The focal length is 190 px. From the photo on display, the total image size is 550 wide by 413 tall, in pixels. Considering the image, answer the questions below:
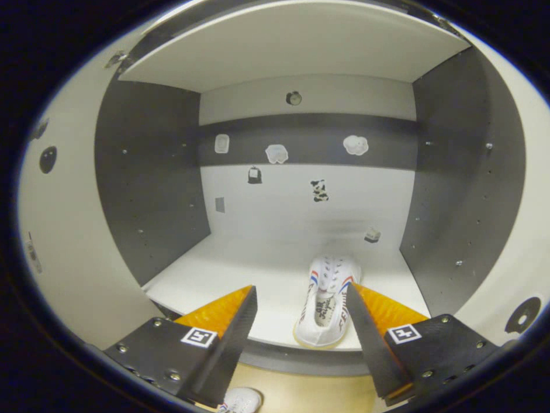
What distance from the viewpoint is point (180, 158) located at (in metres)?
0.352

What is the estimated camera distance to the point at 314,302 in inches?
7.29

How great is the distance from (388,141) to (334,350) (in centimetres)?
40.3

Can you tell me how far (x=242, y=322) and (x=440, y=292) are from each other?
253 mm

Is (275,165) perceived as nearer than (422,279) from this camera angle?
No

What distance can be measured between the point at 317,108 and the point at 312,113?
0.050 feet

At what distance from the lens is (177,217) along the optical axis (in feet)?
1.187

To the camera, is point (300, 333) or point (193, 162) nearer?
point (300, 333)

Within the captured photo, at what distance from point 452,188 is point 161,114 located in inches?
19.64

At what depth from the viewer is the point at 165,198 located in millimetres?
323

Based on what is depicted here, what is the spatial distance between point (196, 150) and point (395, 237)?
0.512m

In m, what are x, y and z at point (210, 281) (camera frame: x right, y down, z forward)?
(-0.122, 0.151, 0.300)

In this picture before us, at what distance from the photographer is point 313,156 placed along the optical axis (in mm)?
345

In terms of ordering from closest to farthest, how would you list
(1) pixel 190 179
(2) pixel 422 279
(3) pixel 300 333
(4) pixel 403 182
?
(3) pixel 300 333
(2) pixel 422 279
(4) pixel 403 182
(1) pixel 190 179

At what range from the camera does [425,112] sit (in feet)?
0.679

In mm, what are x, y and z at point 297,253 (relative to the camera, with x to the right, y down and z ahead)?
(46, 112, 379)

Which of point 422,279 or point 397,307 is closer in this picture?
point 397,307

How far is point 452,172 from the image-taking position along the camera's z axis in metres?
0.161

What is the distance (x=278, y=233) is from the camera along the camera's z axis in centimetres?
42.3

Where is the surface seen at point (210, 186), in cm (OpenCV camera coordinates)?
(-15.8, -5.4, 43.2)

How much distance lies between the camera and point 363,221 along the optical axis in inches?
14.10

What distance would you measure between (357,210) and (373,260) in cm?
12.3

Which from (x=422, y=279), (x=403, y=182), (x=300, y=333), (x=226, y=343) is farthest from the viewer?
(x=403, y=182)
